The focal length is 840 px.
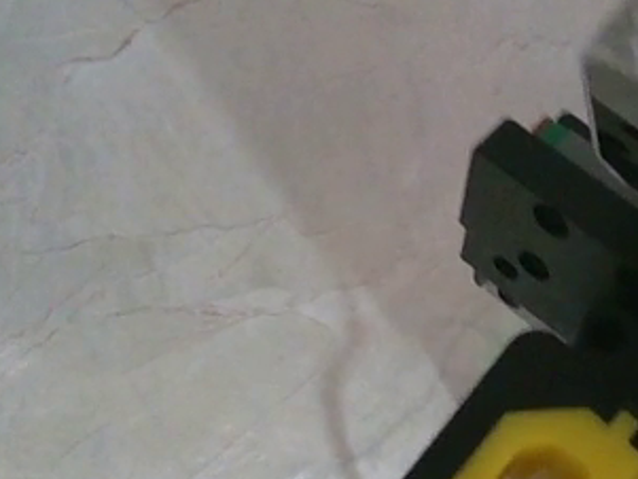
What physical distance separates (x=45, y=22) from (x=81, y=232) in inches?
2.28

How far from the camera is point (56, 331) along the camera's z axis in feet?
0.81

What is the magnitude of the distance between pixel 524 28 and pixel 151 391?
30.1 centimetres

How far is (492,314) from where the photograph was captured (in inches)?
18.28

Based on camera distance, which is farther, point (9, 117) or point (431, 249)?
point (431, 249)

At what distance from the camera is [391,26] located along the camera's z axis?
1.185 feet

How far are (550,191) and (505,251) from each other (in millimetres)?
22

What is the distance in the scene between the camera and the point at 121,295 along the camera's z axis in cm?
26.5

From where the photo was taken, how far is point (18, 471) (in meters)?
0.24

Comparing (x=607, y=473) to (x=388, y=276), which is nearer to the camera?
(x=607, y=473)

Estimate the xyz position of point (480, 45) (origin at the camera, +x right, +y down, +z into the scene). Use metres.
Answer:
(0.083, -0.099, 0.424)

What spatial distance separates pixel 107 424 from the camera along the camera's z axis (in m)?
0.27

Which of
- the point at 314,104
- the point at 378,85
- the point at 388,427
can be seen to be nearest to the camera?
the point at 314,104

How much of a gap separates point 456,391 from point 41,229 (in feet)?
0.86

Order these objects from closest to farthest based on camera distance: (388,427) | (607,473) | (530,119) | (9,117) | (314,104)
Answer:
(607,473)
(9,117)
(314,104)
(388,427)
(530,119)

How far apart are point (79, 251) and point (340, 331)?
133 millimetres

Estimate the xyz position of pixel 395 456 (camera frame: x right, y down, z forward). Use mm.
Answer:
(37, 105, 397)

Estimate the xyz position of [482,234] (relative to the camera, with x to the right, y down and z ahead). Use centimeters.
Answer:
(2.9, -0.1, 14.7)

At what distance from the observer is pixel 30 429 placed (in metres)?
0.24

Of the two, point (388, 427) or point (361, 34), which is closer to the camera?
point (361, 34)

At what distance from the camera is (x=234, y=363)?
305 mm

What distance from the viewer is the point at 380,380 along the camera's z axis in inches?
15.00
